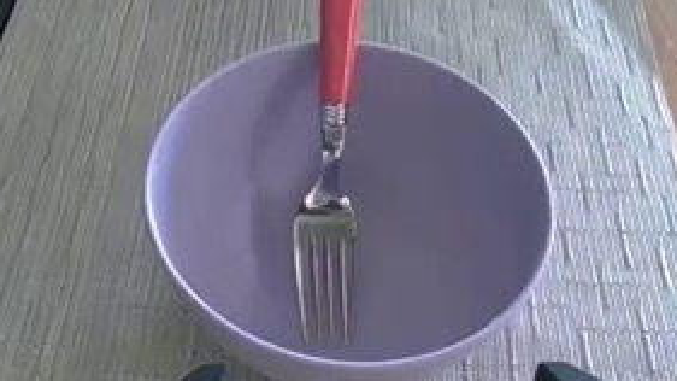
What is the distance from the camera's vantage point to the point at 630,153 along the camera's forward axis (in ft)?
1.354

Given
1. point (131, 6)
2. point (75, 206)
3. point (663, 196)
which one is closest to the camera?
point (75, 206)

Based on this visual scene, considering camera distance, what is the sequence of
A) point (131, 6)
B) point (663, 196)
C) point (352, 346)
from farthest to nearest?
point (131, 6) > point (663, 196) > point (352, 346)

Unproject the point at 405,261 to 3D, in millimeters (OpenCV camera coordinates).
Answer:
(28, 31, 332)

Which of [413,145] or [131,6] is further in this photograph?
[131,6]

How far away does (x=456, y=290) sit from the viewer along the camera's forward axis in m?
0.310

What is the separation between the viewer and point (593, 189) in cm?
39.4

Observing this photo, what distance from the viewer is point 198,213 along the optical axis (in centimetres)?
30.8

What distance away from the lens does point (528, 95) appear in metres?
0.434

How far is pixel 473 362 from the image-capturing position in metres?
0.325

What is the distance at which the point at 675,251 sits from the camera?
373 mm

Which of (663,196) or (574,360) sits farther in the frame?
(663,196)

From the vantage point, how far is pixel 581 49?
0.462m

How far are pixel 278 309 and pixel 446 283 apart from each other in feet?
0.233

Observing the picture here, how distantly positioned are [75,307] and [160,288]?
3.6 cm

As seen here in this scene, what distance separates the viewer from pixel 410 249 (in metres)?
0.332

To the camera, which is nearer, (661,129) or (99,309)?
(99,309)

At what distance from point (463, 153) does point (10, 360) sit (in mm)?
202

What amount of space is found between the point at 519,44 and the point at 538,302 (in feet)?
0.573

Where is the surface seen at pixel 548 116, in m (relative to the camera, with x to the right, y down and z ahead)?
(0.111, -0.038, 0.424)

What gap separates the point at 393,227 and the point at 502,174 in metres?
0.054

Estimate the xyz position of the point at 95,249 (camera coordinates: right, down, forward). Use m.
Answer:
(-0.108, 0.027, 0.344)

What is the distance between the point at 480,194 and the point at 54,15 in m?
0.269
